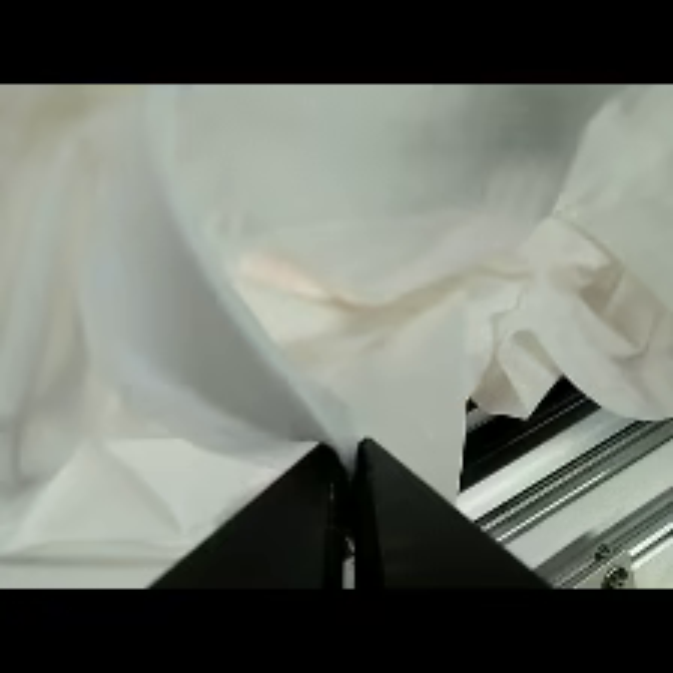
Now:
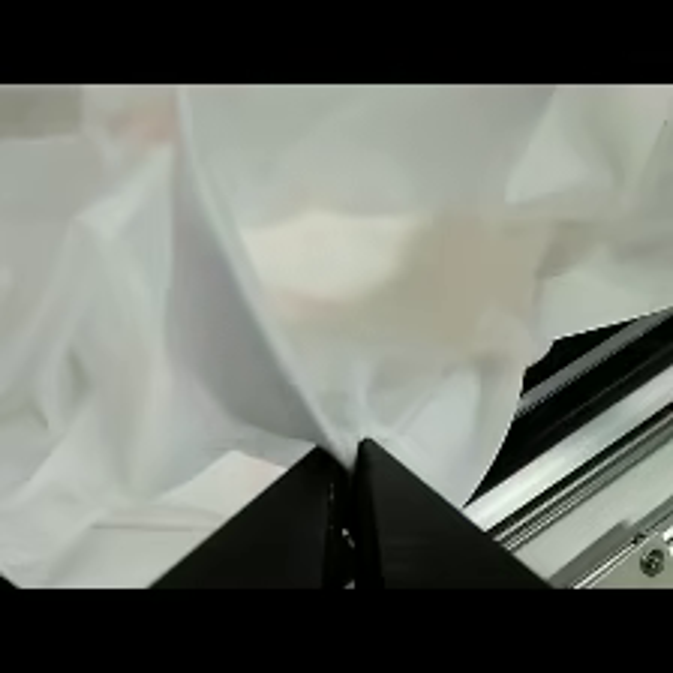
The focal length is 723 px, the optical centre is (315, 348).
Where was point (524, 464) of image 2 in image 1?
[499, 467]
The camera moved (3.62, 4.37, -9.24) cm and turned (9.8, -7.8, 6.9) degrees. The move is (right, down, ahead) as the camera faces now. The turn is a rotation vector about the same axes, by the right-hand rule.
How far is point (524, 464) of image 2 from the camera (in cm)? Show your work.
In image 1: (499, 467)
Lens distortion: small
Corrected for the turn = (499, 467) rotated by (-9.8, 7.8, -6.9) degrees = (641, 576)
Parallax in x = 641 - 524 = 117 px
Pixels from centre = 641 - 315 = 326 px
Depth = (focal length × move right - pixels from centre × move ahead) / parallax = (723 × 3.62 - 326 × (-9.24)) / 117 = (2617.26 - (-3012.24)) / 117 = 5629.5 / 117 = 48.1 cm
